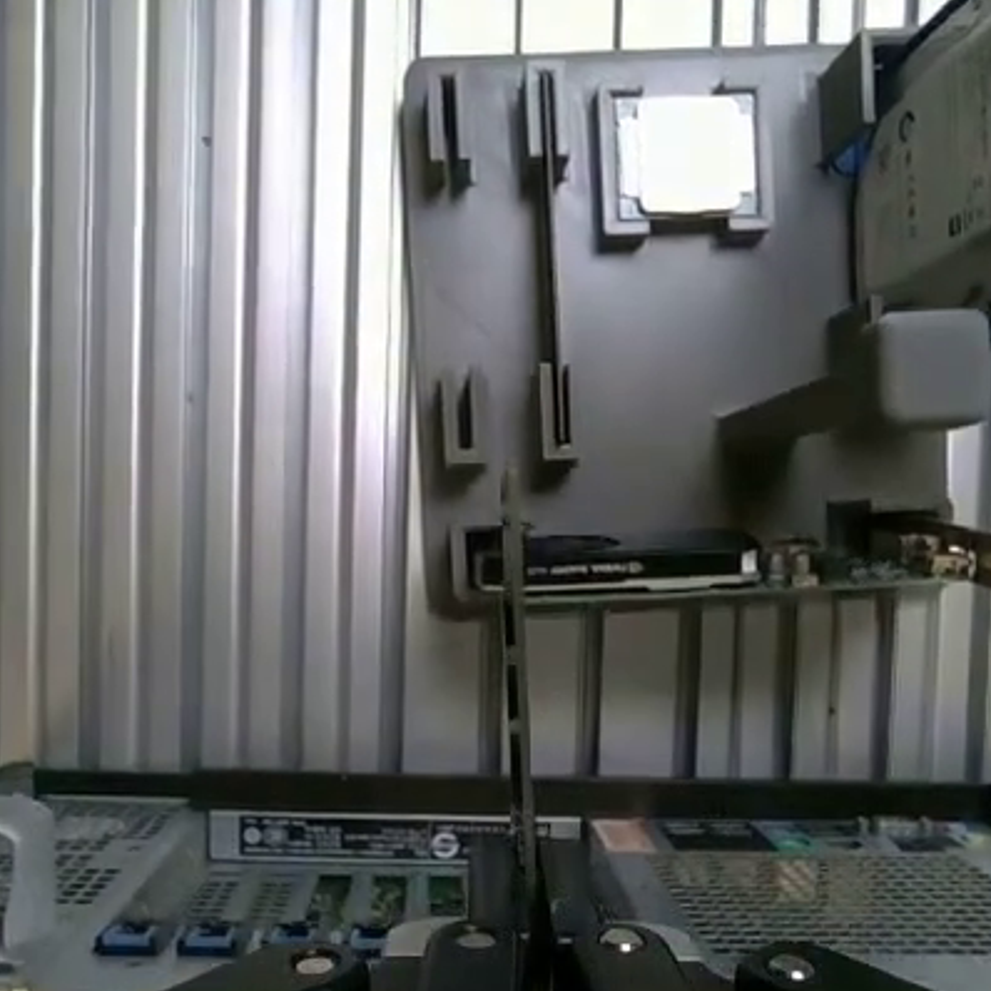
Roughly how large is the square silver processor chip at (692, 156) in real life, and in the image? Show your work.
Actual size ≈ 5.1 cm
Opposite edges: (619, 159), (756, 154)
Size in the image = √((756 - 619)² + (159 - 154)²) = 137 px
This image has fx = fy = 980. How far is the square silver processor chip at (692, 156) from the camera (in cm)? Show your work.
Depth = focal length · actual size / size in the image = 980 · 5.1 / 137 = 36.5 cm
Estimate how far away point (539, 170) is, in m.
0.370
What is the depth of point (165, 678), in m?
0.389
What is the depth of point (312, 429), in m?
0.385
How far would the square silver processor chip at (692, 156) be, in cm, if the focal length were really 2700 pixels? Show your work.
Depth = focal length · actual size / size in the image = 2700 · 5.1 / 137 = 100.5 cm
